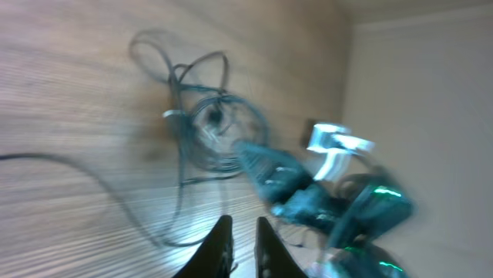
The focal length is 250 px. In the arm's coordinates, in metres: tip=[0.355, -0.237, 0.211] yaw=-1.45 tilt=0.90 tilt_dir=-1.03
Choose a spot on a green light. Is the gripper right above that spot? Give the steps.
Green light: at (382, 262)
Going straight down, the gripper lands at: (71, 152)
Error right in the picture: about 0.246 m
Error up in the picture: about -0.137 m
Picture right, in the arm's axes = (cos(yaw), sin(yaw)) = (cos(-1.45), sin(-1.45)) = (0.121, -0.993)
Picture up, in the arm's axes = (-sin(yaw), cos(yaw)) = (0.993, 0.121)
Move = error right * picture right + error up * picture up = 0.246 * (0.121, -0.993) + (-0.137) * (0.993, 0.121) = (-0.106, -0.261) m
Target = tip + move = (0.355, -0.237) + (-0.106, -0.261) = (0.249, -0.498) m
Length of the move = sqrt((-0.106)^2 + (-0.261)^2) = 0.282 m
Lined up (within 0.02 m)? 0.282 >= 0.02, so no
